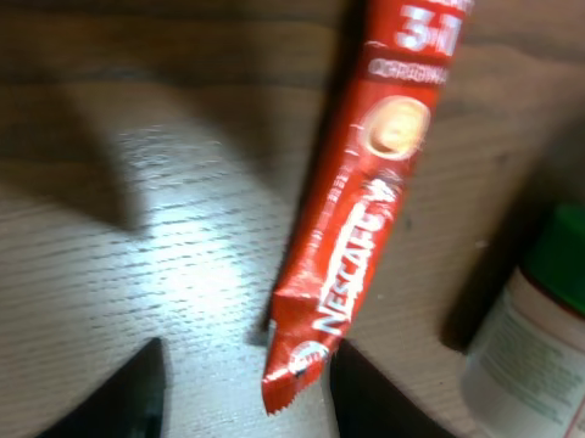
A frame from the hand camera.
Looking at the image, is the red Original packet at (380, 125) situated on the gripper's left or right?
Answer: right
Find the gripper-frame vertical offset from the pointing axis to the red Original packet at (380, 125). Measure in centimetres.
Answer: 4.9 up
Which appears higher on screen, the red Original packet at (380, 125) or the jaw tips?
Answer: the red Original packet at (380, 125)
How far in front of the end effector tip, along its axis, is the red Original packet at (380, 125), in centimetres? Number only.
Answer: 3.0
